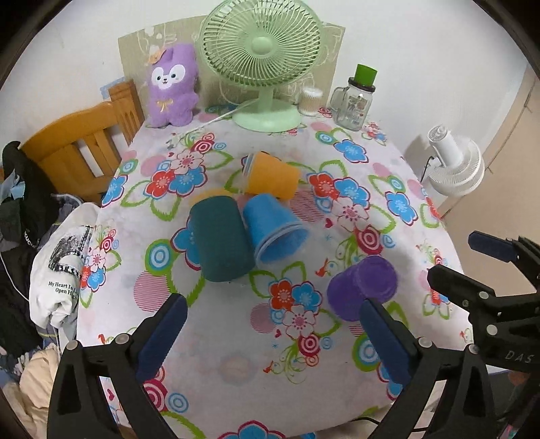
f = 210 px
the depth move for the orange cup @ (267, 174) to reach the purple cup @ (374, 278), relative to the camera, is closer
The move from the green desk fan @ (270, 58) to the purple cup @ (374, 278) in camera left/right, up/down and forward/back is 11 cm right, 34 cm down and 6 cm back.
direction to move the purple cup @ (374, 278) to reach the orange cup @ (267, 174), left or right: left
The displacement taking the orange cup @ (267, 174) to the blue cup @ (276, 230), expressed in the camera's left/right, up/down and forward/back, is 1 cm right, 8 cm down and 7 cm back.
